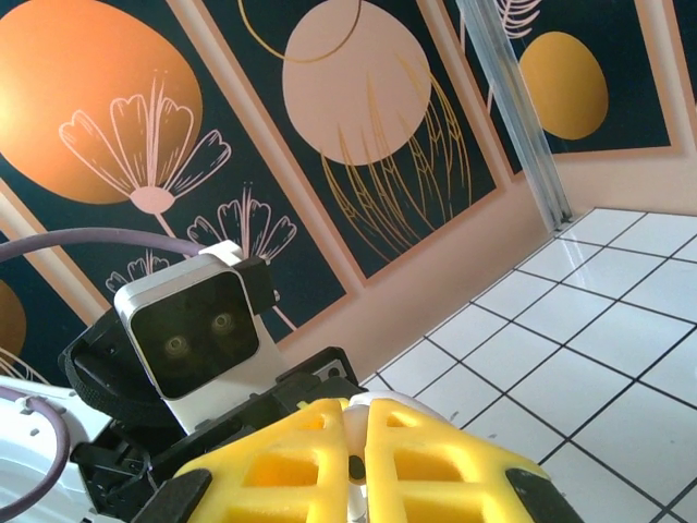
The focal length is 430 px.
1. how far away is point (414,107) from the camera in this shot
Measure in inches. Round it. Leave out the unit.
29
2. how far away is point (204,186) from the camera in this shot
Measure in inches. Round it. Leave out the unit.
25
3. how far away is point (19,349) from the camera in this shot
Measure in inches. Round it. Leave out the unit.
24
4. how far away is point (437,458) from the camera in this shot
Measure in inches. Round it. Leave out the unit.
3
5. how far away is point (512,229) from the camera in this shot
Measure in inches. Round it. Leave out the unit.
33
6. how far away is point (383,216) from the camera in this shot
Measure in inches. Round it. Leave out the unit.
29
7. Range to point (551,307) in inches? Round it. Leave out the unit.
24
